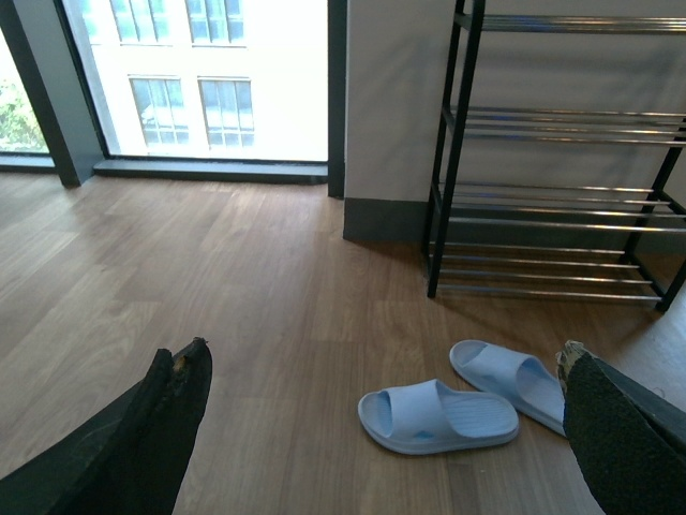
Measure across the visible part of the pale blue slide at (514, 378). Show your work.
True size ~ 8.1 cm
Edge pixels: (504, 397), (528, 354)
Size in the image = sqrt((528 - 504)**2 + (397 - 354)**2) = 49 px
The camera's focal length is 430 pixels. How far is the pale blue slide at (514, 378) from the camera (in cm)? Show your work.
Distance = focal length * true size / size in the image = 430 * 8.1 / 49 = 71.1 cm
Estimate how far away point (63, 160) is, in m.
1.424
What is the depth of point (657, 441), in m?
0.070
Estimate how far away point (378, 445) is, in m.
0.629
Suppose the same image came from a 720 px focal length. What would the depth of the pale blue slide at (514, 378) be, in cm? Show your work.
Distance = focal length * true size / size in the image = 720 * 8.1 / 49 = 119.0 cm
